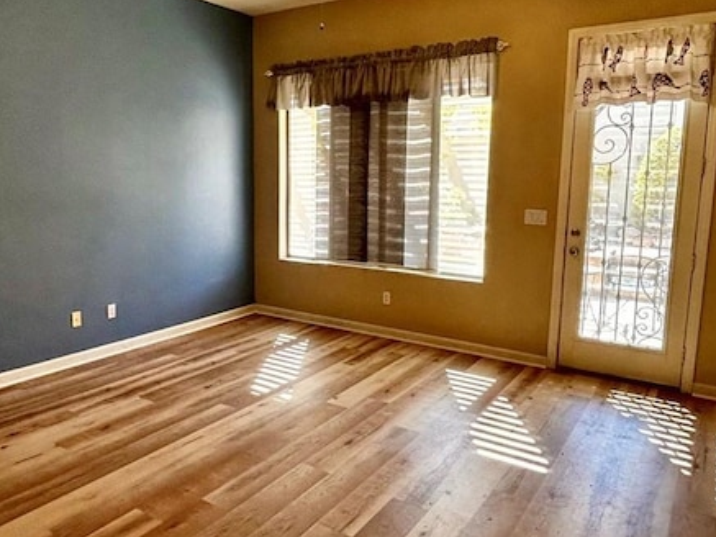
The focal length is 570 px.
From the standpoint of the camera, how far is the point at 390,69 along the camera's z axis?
4656mm

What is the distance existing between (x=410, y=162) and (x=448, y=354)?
1605mm

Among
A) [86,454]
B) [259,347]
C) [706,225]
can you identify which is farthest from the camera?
[259,347]

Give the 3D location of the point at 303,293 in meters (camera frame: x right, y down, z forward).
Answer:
(-0.54, 0.24, 5.52)

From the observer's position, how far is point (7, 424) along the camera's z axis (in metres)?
3.09

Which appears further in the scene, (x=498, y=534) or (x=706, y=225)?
(x=706, y=225)

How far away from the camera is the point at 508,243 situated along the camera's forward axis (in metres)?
4.44

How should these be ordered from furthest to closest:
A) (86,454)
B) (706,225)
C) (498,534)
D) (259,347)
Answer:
1. (259,347)
2. (706,225)
3. (86,454)
4. (498,534)

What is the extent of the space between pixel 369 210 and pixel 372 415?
213 centimetres

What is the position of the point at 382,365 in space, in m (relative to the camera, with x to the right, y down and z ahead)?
(0.18, 0.73, 4.29)

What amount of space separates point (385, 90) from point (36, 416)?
3491 millimetres

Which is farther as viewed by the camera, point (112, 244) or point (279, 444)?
point (112, 244)

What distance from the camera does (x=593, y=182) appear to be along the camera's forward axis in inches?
159

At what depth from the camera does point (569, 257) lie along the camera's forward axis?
420cm

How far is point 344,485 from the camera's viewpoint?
8.64 feet

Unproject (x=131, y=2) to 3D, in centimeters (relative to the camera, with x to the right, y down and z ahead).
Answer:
(-175, -206, 420)

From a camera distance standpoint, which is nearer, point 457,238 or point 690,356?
point 690,356

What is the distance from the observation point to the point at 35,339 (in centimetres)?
382

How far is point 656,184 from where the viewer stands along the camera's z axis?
3852mm

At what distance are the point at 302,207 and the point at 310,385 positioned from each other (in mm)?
2158

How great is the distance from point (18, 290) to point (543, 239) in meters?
3.73

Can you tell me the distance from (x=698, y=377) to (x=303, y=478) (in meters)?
2.79

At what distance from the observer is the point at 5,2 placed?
3414 millimetres
